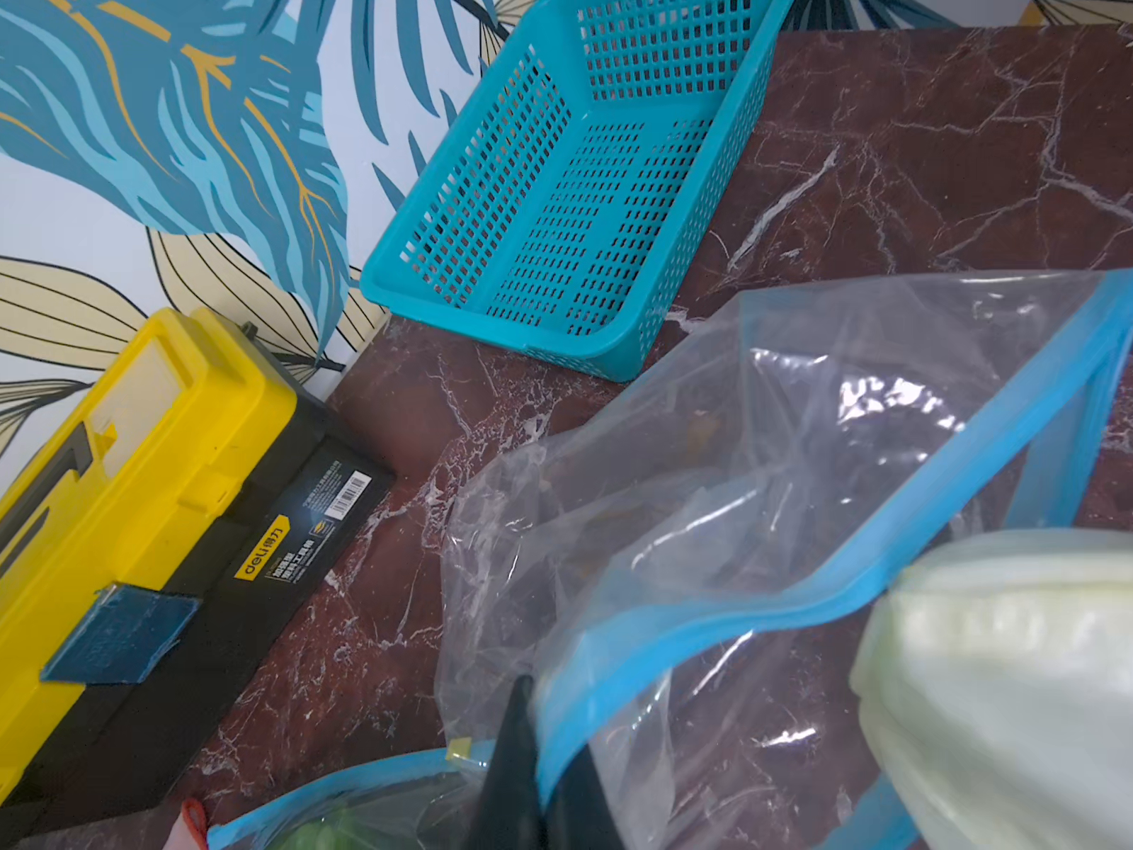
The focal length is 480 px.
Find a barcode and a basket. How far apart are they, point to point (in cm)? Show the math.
Barcode: pixel (353, 488), depth ~ 40.3 cm
Basket: pixel (547, 228), depth ~ 48.4 cm
Difference in the image plane ~ 28.9 cm
Depth difference = 48.4 - 40.3 = 8.1 cm
Straight-line distance = sqrt(difference in the image plane**2 + depth difference**2) = sqrt(28.9**2 + 8.1**2) = 30.0 cm
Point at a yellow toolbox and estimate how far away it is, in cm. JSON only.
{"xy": [61, 671], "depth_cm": 29.0}
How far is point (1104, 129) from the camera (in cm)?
30.3
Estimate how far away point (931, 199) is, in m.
0.332
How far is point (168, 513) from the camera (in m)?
0.298
